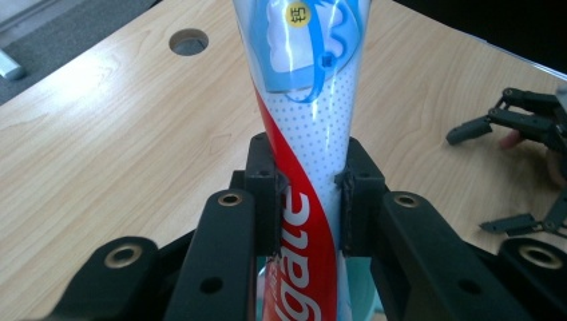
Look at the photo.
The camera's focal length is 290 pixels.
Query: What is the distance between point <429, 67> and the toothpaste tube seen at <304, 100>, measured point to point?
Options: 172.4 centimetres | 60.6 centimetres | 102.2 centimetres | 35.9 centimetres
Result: 35.9 centimetres
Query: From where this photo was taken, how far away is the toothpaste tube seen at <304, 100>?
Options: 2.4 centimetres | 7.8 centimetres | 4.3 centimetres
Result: 7.8 centimetres
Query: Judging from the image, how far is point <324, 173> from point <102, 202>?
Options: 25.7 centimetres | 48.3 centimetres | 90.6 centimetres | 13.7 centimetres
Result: 25.7 centimetres
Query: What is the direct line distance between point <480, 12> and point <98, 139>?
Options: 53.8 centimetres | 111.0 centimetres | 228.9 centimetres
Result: 53.8 centimetres
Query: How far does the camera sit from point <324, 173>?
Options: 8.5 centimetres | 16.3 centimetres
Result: 8.5 centimetres
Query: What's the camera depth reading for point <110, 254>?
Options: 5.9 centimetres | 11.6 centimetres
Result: 5.9 centimetres
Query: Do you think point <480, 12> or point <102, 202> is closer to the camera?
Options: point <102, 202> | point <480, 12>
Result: point <102, 202>
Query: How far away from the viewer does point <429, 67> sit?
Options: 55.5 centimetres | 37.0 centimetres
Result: 37.0 centimetres
